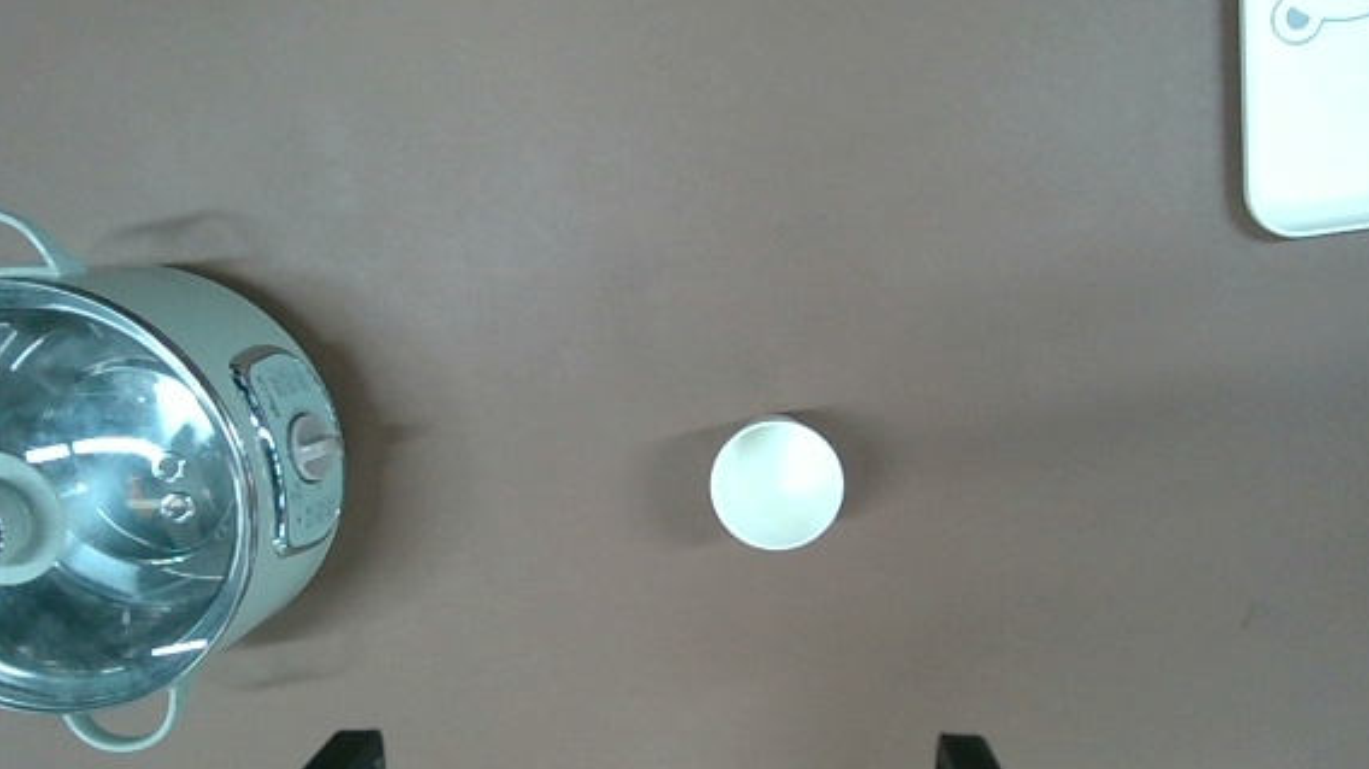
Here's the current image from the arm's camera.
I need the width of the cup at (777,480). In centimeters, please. roughly 7.6 centimeters
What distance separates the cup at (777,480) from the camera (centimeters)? 54.6 centimeters.
